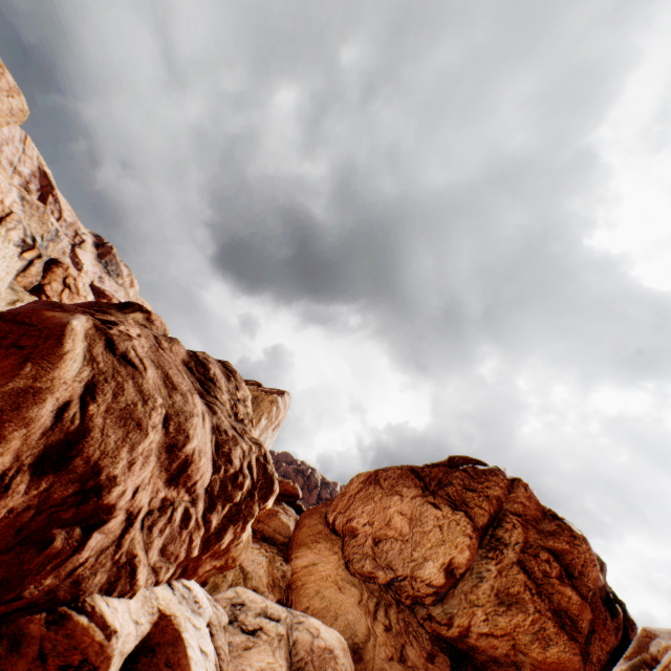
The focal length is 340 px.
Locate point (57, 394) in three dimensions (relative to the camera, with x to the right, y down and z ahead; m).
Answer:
(-7.96, 1.69, 9.59)

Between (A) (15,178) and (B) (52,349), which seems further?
(A) (15,178)

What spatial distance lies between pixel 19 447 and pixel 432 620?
1143 inches

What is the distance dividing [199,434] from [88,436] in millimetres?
5044

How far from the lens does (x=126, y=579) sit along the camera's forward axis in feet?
35.0

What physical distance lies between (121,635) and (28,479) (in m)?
4.99

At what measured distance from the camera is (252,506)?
55.3 feet

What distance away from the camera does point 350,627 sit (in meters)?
26.2

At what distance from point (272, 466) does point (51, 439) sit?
11455 millimetres

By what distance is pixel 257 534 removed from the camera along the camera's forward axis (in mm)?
36438

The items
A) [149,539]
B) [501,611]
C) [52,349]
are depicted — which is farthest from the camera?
[501,611]

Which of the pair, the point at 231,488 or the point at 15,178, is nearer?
the point at 231,488

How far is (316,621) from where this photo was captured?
21844 mm

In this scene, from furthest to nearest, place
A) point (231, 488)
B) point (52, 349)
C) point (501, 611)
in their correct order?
point (501, 611)
point (231, 488)
point (52, 349)

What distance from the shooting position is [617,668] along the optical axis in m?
10.9

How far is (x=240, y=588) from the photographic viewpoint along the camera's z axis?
21203mm

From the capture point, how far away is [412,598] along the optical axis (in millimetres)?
25766

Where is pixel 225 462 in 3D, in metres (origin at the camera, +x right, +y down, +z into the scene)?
(-5.29, 6.15, 16.20)

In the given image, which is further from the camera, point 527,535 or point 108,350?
point 527,535

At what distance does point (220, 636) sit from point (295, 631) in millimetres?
8176

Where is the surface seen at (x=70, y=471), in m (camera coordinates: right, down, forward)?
(-7.31, 3.75, 9.27)

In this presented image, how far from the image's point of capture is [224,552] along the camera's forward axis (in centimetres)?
1556

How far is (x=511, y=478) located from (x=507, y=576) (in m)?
7.47
